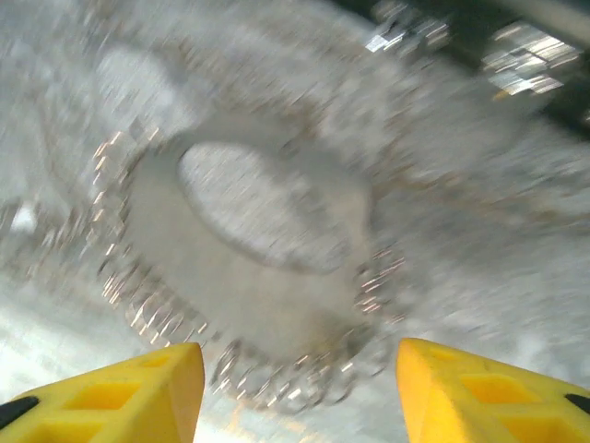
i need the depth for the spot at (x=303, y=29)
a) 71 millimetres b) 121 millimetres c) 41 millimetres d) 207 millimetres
d) 207 millimetres
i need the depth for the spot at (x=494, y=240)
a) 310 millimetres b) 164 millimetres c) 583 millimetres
b) 164 millimetres
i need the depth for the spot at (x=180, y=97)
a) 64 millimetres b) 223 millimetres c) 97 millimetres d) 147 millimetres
b) 223 millimetres
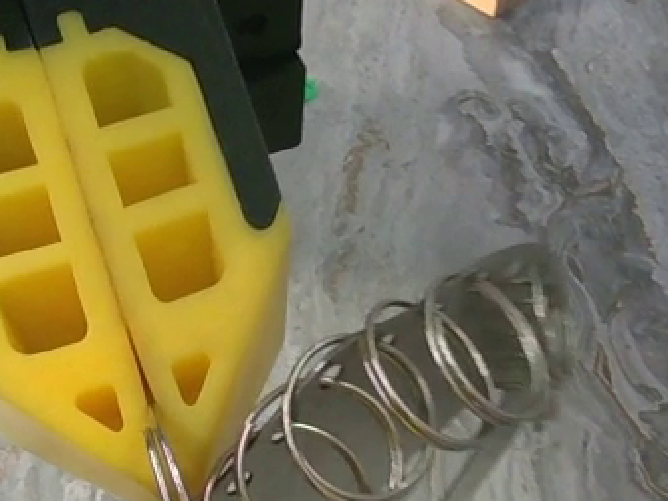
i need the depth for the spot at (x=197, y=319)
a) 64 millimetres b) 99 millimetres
b) 99 millimetres
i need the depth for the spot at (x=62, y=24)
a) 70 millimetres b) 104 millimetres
b) 104 millimetres
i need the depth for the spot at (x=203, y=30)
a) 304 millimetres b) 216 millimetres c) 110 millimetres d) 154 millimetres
c) 110 millimetres
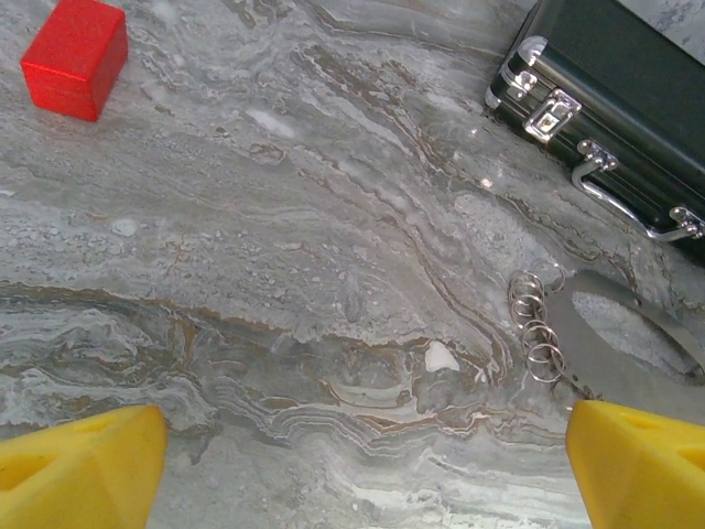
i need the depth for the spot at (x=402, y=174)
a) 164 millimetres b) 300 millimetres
b) 300 millimetres
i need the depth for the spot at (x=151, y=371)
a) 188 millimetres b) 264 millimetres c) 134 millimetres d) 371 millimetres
a) 188 millimetres
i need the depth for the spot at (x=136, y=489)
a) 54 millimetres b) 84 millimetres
b) 84 millimetres
